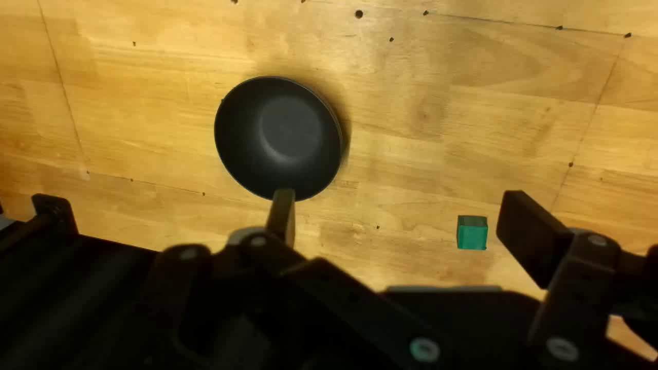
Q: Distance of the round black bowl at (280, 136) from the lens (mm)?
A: Estimated at 552 mm.
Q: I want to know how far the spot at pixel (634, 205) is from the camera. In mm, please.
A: Maybe 476 mm.
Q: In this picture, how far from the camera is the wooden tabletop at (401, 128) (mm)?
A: Looks like 509 mm.
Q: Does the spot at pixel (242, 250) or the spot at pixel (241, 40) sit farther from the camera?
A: Farther: the spot at pixel (241, 40)
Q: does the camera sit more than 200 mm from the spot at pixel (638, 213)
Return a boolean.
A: true
